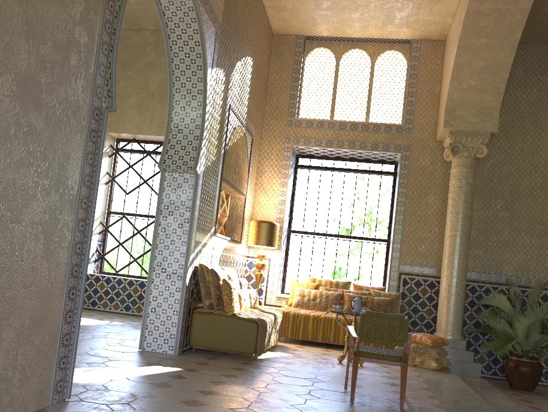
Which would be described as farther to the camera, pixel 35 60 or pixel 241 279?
pixel 241 279

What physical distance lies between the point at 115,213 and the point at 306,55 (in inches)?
275

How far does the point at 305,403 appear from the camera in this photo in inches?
254

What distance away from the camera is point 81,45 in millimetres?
5280

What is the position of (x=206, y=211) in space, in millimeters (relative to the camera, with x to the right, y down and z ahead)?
(-1255, 104, 9912)

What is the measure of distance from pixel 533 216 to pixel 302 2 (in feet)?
24.9

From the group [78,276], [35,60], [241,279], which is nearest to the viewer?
[35,60]

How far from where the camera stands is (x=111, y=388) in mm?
6121

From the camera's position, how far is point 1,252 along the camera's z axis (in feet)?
14.1

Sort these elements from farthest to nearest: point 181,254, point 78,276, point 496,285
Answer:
point 496,285 > point 181,254 > point 78,276

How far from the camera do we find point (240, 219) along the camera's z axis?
12884mm

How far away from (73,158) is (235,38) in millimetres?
6414

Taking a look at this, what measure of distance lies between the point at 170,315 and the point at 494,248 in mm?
8318

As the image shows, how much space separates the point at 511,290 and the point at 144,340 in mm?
7961

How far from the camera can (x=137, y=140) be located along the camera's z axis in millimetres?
15528

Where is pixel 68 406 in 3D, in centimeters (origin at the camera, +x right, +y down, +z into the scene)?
(-207, 202, 521)

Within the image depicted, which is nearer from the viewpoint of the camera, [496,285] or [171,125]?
[171,125]

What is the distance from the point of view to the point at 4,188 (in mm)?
4284

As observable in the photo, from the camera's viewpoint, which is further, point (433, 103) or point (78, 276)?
point (433, 103)

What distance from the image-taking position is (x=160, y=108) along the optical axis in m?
14.9

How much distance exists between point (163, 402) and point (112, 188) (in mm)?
10630

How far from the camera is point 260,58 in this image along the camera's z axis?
527 inches

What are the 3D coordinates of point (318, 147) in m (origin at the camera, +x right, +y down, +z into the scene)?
(1.18, -1.52, 14.09)
